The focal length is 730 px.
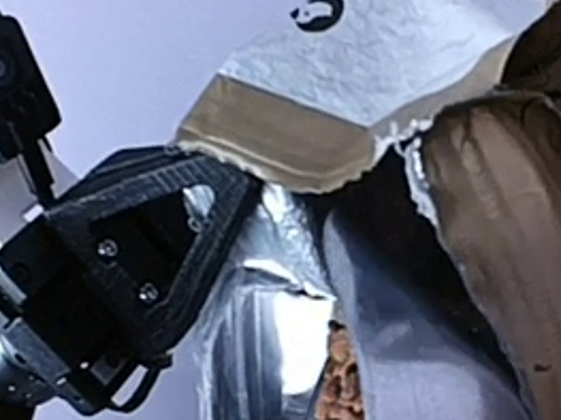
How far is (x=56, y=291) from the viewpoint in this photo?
24.6 centimetres

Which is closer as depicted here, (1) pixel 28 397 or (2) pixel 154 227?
(2) pixel 154 227

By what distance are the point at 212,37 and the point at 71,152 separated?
196 mm

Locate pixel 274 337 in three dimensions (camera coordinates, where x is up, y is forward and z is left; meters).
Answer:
(-0.041, 0.233, 0.002)

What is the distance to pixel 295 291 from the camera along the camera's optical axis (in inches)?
9.01

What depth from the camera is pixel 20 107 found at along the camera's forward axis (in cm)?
25.7

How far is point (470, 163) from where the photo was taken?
0.396 feet

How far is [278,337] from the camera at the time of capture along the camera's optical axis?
0.232 m

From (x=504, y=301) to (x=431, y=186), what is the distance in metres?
0.023

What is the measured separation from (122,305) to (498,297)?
164 mm

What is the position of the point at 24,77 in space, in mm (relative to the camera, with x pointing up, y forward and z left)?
(50, 260, 97)

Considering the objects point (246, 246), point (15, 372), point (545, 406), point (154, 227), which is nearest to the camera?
point (545, 406)

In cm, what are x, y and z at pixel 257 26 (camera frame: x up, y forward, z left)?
(20.2, 78.5, 2.8)

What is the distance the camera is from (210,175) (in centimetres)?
22.1

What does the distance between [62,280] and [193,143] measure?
0.075m

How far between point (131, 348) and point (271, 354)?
0.189 ft

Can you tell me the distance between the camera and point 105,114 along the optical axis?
0.764 metres

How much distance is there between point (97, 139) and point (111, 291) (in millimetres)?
545

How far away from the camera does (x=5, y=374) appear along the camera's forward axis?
319 mm

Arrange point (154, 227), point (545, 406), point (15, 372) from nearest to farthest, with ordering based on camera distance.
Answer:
point (545, 406) → point (154, 227) → point (15, 372)

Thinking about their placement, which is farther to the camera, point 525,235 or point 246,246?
point 246,246

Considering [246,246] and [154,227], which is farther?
[154,227]

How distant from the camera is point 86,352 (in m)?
0.249
